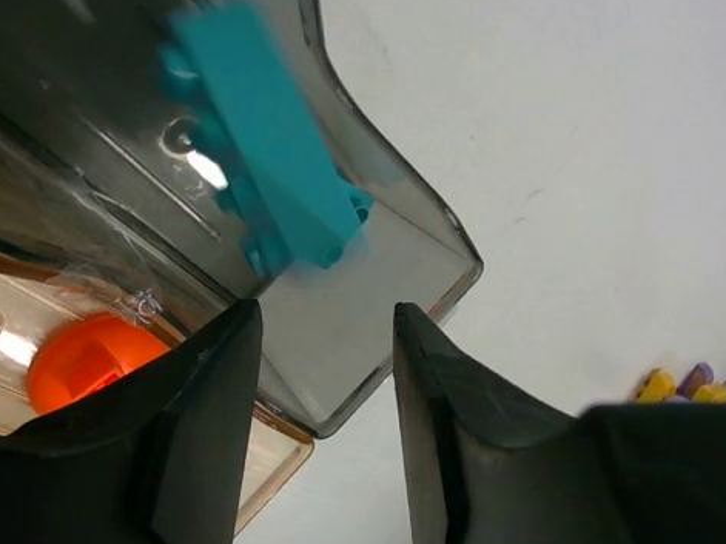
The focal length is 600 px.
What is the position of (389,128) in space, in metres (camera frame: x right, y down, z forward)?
(0.010, -0.056, 0.235)

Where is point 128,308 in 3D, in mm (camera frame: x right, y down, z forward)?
(-60, 9, 154)

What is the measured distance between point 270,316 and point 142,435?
0.166 m

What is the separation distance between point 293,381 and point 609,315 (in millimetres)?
334

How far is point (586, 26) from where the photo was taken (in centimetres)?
27.8

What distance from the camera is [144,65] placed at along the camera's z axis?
165mm

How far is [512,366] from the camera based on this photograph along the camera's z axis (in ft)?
1.348

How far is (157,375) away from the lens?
9.5 cm

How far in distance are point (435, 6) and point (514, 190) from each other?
0.118 m

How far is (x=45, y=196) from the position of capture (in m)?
0.157

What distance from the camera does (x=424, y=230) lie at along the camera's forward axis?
0.693ft

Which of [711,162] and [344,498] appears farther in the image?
[711,162]

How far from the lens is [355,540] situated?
0.399 meters

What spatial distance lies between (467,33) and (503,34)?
0.022 m

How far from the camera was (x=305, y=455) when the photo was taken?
19.8cm

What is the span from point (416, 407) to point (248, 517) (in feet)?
0.430

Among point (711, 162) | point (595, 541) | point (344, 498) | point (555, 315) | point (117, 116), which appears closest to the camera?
point (595, 541)

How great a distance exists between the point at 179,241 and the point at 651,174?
319 mm

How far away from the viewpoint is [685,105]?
1.230 ft

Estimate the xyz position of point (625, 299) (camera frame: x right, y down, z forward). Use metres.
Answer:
(0.205, 0.021, 0.476)

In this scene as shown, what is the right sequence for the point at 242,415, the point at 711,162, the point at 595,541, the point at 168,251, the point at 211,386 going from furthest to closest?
the point at 711,162, the point at 168,251, the point at 242,415, the point at 211,386, the point at 595,541

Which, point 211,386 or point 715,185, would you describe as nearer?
point 211,386

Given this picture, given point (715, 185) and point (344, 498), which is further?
point (715, 185)
